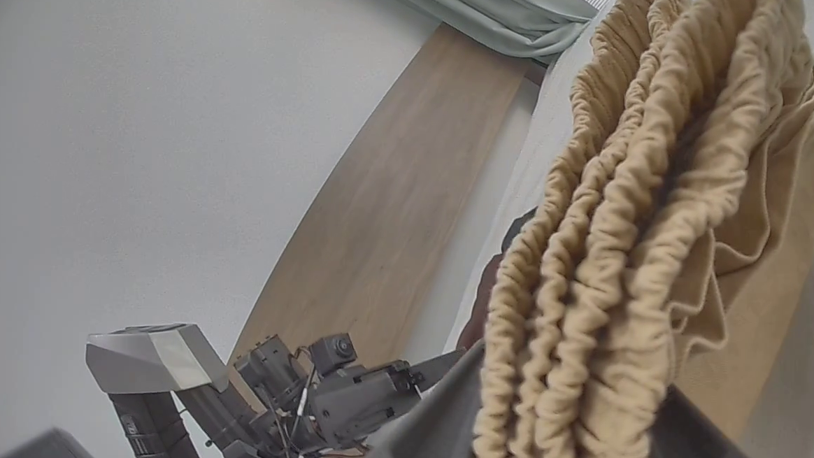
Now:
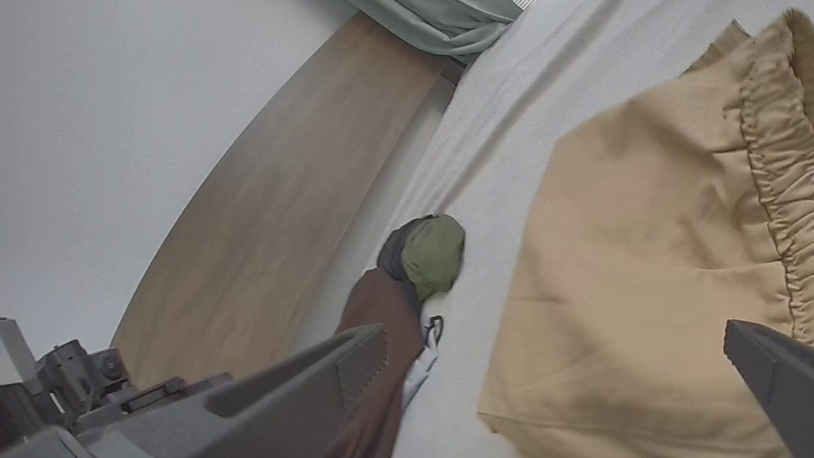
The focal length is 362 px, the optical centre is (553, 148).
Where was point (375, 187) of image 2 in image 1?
[476, 184]
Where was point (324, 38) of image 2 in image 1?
[414, 50]
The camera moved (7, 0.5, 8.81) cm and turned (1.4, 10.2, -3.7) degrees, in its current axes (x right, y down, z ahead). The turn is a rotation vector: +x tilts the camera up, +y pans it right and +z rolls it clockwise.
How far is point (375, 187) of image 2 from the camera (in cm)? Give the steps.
Same point in image 1: (476, 184)
Lens distortion: too large to triangulate
Depth ≈ 103.9 cm
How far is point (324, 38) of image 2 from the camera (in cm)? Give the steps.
Same point in image 1: (414, 50)
Lens distortion: too large to triangulate
Depth ≈ 110.4 cm
